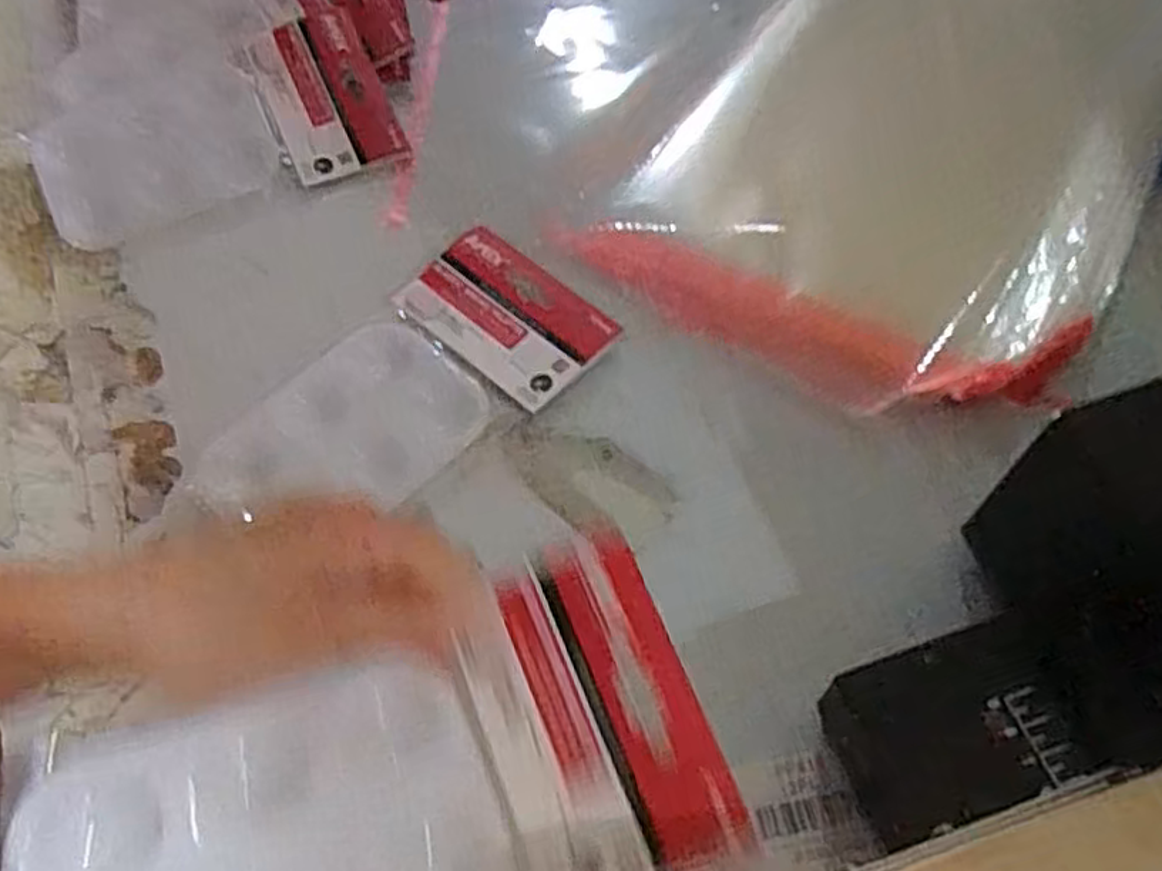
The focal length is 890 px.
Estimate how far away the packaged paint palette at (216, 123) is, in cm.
50.1
